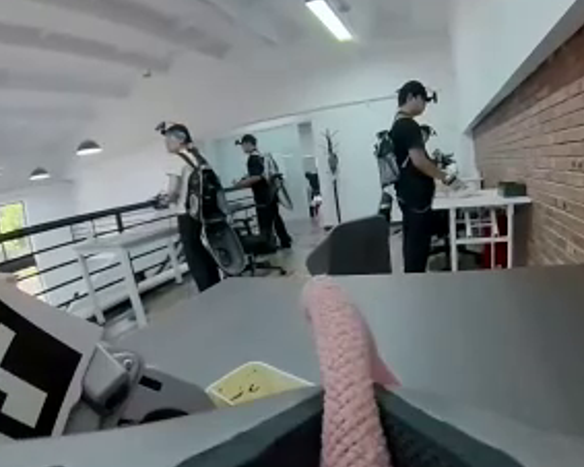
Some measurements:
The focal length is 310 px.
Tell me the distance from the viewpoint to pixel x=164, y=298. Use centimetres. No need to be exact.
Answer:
362 centimetres
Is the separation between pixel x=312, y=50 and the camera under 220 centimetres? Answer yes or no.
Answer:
No
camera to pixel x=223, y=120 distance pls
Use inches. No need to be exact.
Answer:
219 inches
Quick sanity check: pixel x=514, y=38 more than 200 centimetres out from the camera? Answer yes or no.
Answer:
No
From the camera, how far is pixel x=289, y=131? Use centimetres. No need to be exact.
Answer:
541 centimetres
